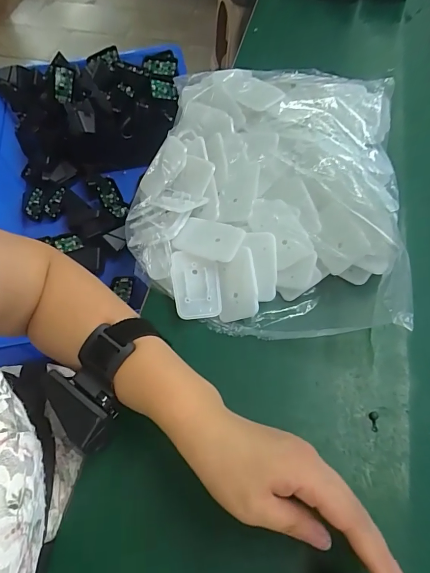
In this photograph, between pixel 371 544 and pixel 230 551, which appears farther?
pixel 230 551

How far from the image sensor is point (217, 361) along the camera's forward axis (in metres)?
0.325

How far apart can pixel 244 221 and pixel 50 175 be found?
54.6cm

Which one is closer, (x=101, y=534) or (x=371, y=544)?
(x=371, y=544)

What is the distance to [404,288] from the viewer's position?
0.296 metres

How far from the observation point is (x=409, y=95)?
0.483 meters

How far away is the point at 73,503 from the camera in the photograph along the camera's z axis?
0.933 feet

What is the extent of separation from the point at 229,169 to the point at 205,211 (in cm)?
4.9

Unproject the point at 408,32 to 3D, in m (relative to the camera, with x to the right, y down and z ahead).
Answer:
(0.285, -0.374, 0.546)

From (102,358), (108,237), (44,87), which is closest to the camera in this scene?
(102,358)

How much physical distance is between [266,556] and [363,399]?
0.456ft

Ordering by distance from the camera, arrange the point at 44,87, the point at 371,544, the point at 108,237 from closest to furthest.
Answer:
the point at 371,544 → the point at 108,237 → the point at 44,87

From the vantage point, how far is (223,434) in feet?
0.758

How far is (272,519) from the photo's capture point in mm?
220

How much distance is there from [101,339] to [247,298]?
13.4cm

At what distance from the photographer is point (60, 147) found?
2.411 ft

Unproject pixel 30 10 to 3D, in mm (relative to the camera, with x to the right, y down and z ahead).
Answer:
(-915, -1367, 1837)

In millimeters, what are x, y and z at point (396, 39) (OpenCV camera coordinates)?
(265, -360, 541)

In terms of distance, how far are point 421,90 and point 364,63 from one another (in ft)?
0.436

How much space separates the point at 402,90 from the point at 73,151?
588 millimetres

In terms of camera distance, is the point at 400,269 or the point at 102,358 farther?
the point at 400,269

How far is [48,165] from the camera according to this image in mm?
743

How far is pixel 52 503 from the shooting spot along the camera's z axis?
275 millimetres
